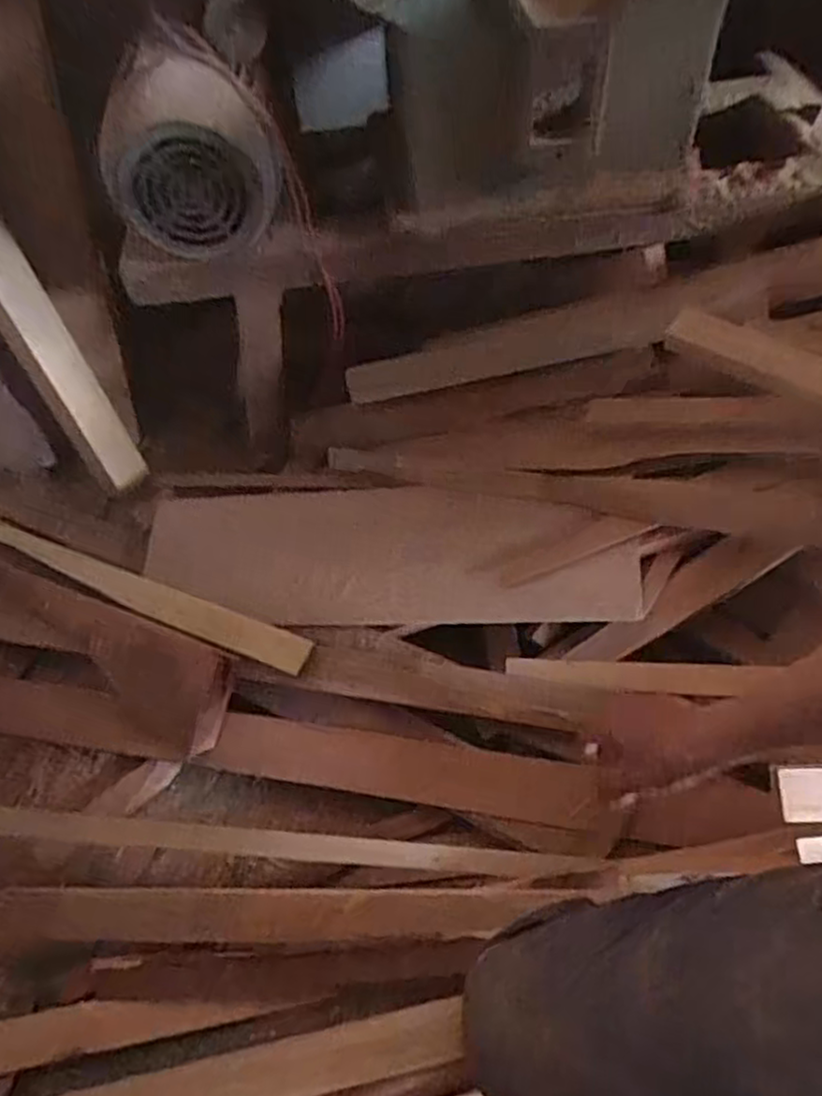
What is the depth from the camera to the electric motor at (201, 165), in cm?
73.8
